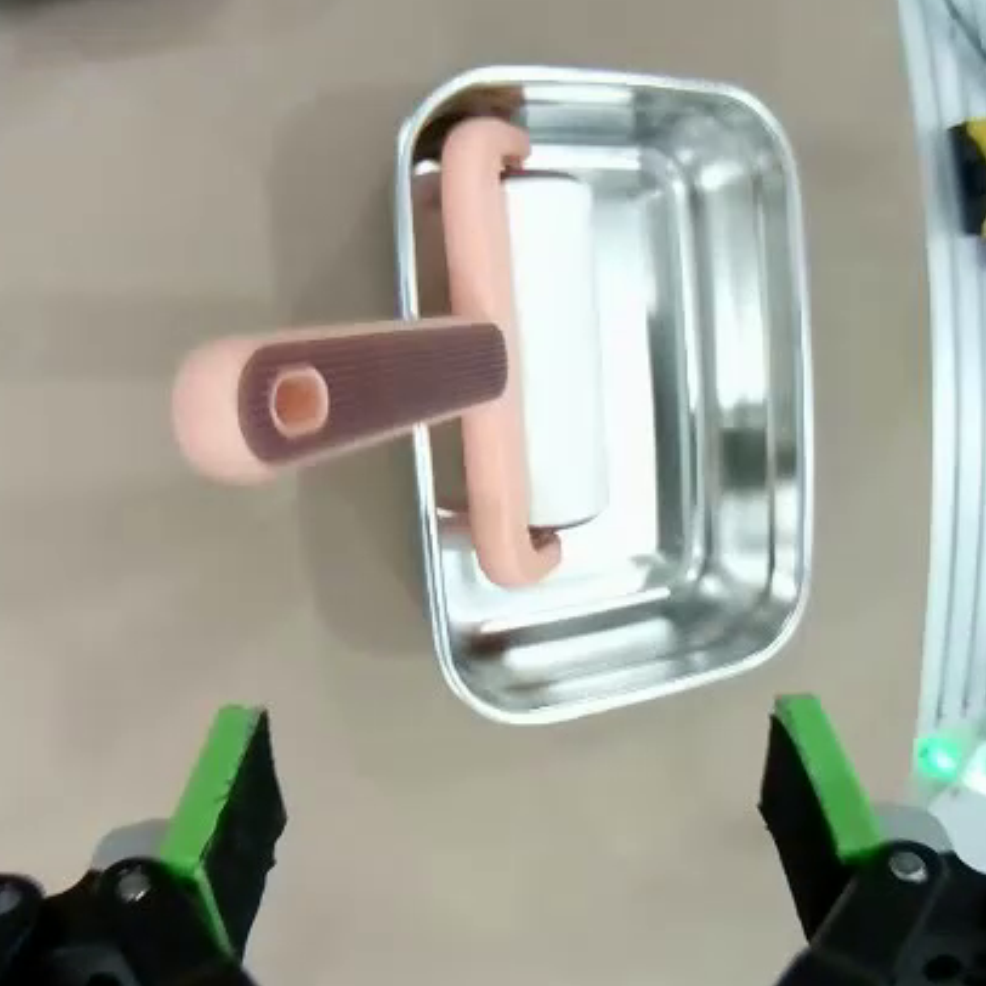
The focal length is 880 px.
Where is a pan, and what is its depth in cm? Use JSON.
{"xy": [741, 370], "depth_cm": 29.7}
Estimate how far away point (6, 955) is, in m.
0.079
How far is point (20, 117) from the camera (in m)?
0.231
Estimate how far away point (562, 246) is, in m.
0.246
